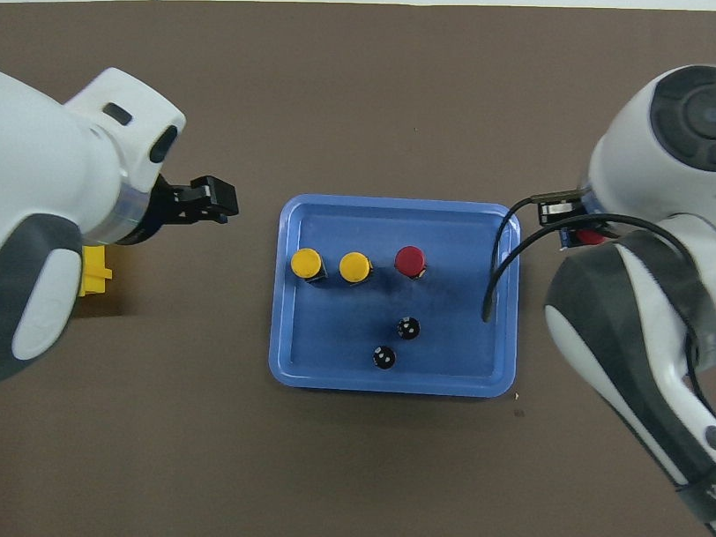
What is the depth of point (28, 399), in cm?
83.6
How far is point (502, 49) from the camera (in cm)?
89.1
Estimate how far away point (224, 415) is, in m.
0.84
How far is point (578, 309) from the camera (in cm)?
37.3
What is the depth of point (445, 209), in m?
0.84
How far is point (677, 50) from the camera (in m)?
0.89
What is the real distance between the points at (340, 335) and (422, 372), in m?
0.12
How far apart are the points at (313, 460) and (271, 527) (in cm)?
10.4
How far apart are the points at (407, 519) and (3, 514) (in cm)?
54.2
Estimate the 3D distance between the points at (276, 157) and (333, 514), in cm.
50.6
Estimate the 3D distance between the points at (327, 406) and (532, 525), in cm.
32.0
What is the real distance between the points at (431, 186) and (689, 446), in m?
0.59
